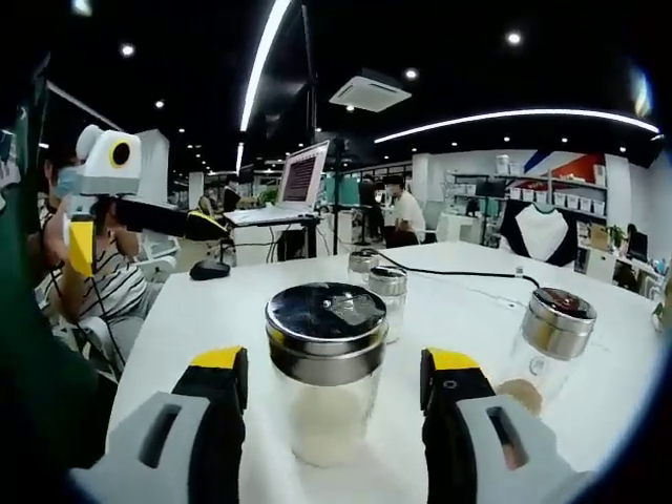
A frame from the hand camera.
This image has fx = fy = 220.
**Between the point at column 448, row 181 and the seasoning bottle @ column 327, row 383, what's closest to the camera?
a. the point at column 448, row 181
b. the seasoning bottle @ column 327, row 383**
b. the seasoning bottle @ column 327, row 383

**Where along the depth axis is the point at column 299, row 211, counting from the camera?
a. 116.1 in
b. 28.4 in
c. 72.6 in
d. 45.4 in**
b. 28.4 in

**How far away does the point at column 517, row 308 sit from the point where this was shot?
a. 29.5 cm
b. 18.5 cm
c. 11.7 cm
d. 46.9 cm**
a. 29.5 cm

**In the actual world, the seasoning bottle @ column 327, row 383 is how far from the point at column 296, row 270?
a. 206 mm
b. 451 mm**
b. 451 mm

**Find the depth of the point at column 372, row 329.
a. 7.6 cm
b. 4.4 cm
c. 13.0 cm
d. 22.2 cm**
a. 7.6 cm

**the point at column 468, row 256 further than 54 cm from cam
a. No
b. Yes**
b. Yes

